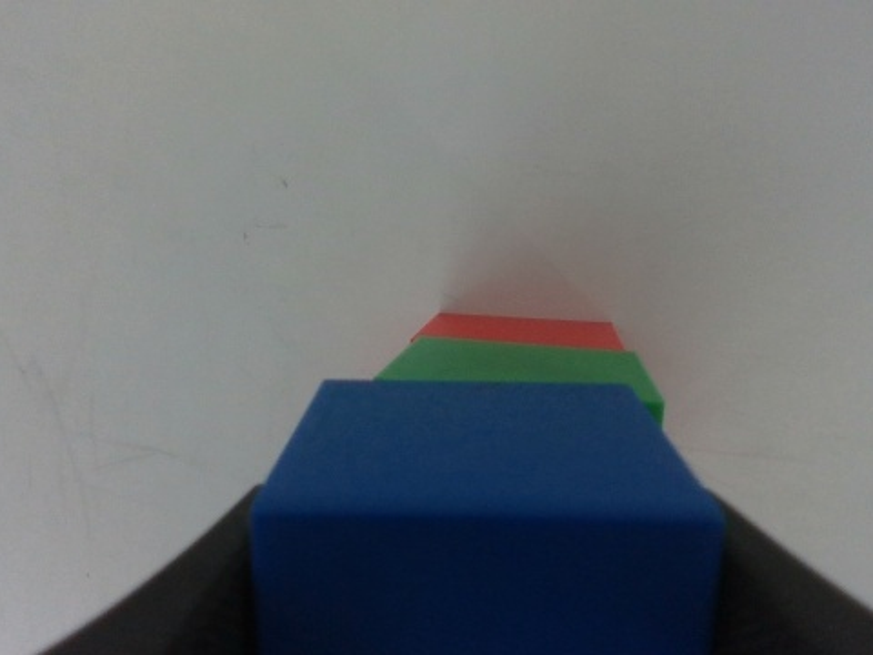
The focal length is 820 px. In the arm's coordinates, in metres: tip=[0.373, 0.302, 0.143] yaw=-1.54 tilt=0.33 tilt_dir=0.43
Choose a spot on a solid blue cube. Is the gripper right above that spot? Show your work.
Solid blue cube: at (488, 519)
Spot straight below the gripper: (467, 553)
Offset right in the image ~ 0.004 m
Offset up in the image ~ 0.012 m
Image right, in the arm's axes = (cos(yaw), sin(yaw)) = (cos(-1.54), sin(-1.54)) = (0.031, -1.000)
Image up, in the arm's axes = (-sin(yaw), cos(yaw)) = (1.000, 0.031)
Move = offset right * image right + offset up * image up = 0.004 * (0.031, -1.000) + 0.012 * (1.000, 0.031) = (0.012, -0.004) m
Target = tip + move = (0.373, 0.302) + (0.012, -0.004) = (0.385, 0.298) m
Distance to move = sqrt(0.012**2 + (-0.004)**2) = 0.013 m
Lined up (within 0.02 m)? 0.013 < 0.02, so yes
